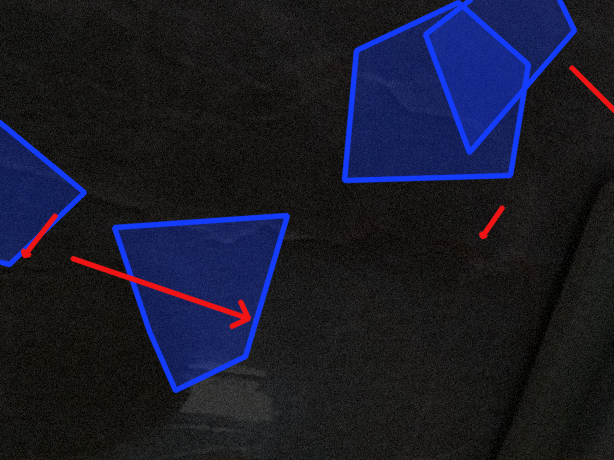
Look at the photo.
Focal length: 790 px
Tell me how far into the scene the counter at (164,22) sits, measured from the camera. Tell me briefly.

About 8.1 centimeters from the camera.

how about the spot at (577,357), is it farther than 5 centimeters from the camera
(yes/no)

Yes

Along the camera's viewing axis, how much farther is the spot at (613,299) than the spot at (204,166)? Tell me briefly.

4.3 centimeters.

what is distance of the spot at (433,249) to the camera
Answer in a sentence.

Its depth is about 11.0 centimeters.

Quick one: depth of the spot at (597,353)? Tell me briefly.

Approximately 13.6 centimeters.

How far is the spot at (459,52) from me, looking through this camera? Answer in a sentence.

Its depth is about 9.8 centimeters.

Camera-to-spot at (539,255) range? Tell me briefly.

About 12.0 centimeters from the camera.

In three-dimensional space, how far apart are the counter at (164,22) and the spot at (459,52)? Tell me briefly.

approx 3.8 centimeters

